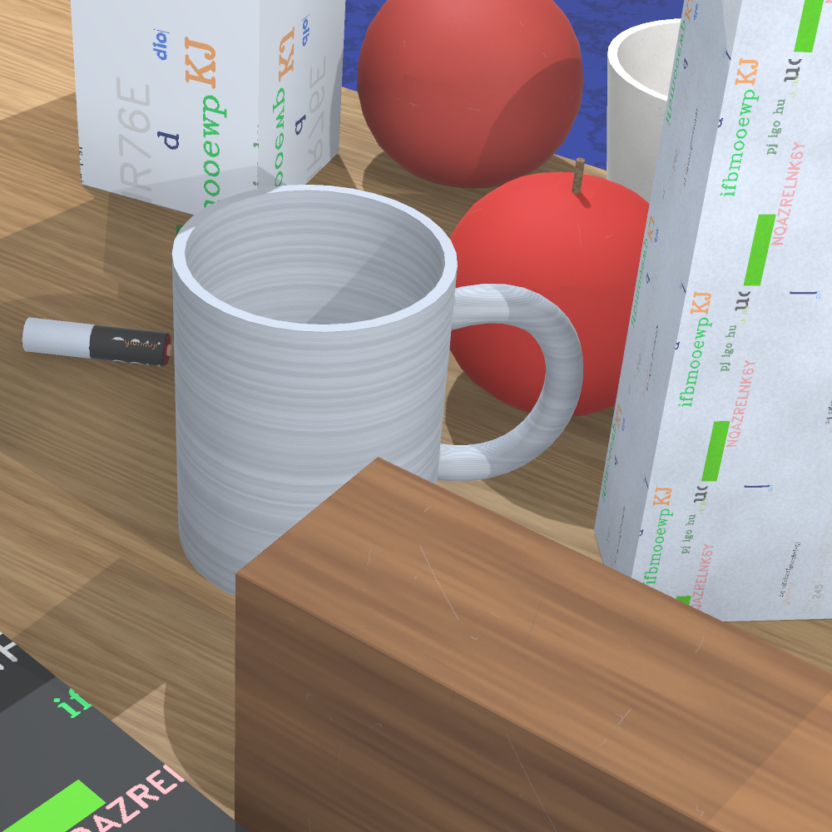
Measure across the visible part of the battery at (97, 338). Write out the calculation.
True span ≈ 1.0 cm
Edge pixels: (95, 359), (99, 326)
Span in pixels = sqrt((99 - 95)^2 + (359 - 326)^2) = 33 px
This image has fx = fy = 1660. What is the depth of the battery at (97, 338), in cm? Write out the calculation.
Distance = focal length * true span / span in pixels = 1660 * 1.0 / 33 = 50.3 cm
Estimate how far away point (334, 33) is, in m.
0.594
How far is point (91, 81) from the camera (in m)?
0.572
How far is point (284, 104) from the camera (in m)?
0.571
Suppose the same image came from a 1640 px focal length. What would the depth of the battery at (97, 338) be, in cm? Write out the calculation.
Distance = focal length * true span / span in pixels = 1640 * 1.0 / 33 = 49.7 cm
